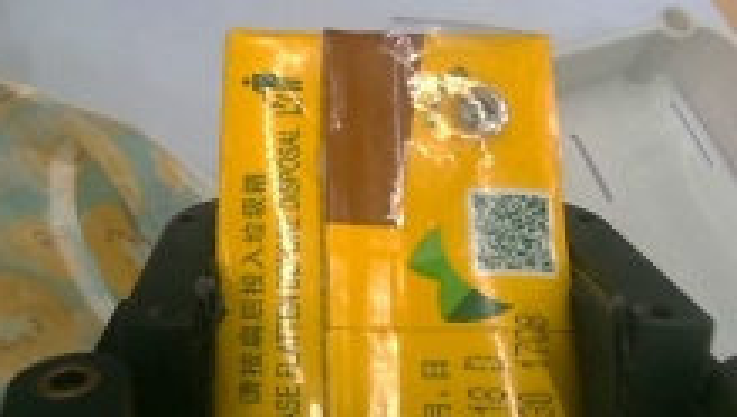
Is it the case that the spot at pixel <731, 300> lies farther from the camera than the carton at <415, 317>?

Yes.

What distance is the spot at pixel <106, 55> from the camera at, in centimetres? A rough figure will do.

31

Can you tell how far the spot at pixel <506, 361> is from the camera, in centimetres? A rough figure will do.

8

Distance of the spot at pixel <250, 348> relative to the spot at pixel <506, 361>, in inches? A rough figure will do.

1

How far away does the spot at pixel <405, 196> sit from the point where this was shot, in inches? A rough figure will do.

3

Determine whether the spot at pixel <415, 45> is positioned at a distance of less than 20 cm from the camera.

Yes.

